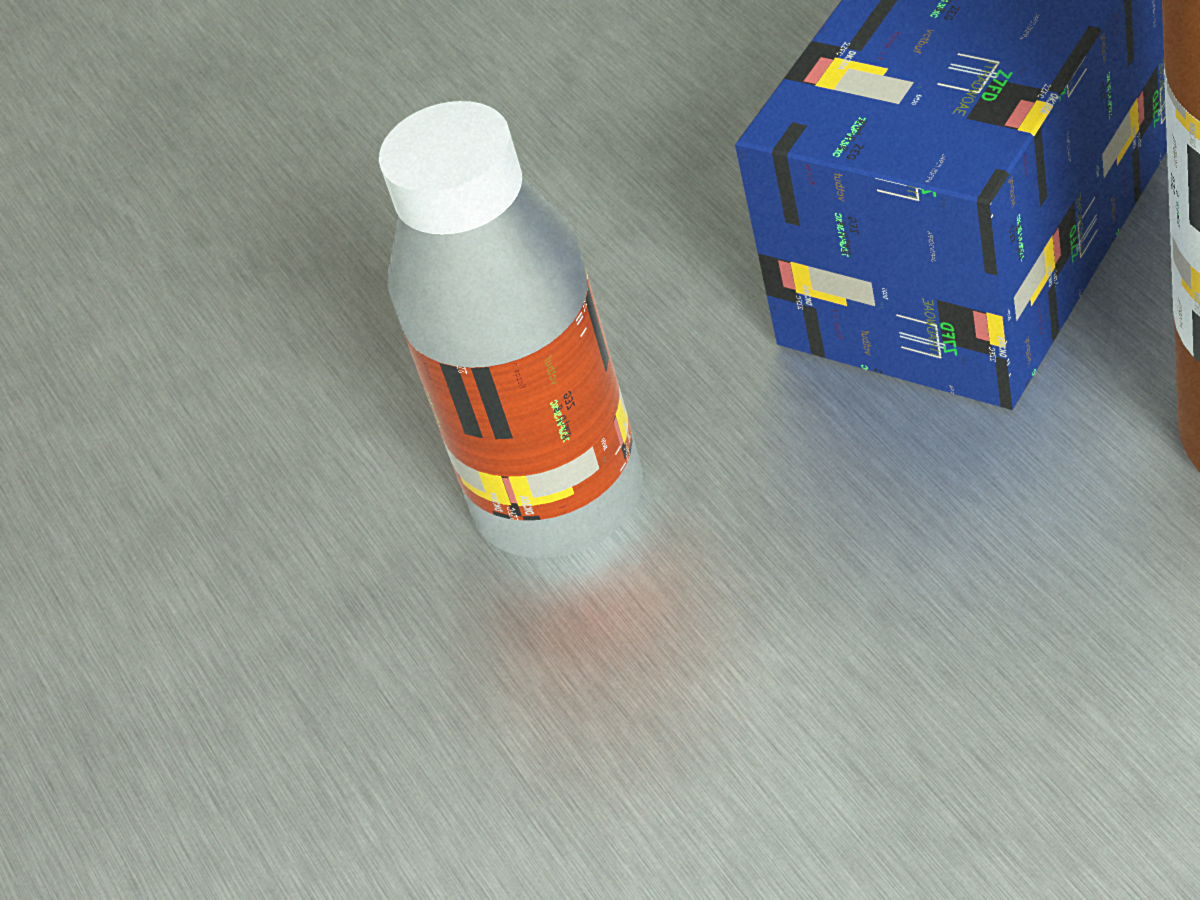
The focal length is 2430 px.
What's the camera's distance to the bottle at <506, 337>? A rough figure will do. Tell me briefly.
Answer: Maybe 557 mm.
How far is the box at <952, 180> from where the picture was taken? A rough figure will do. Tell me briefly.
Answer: 570 mm from the camera.
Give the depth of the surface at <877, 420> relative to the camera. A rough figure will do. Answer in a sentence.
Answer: I'd say 623 mm.
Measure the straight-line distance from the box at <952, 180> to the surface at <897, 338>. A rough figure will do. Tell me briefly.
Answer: About 60 mm apart.
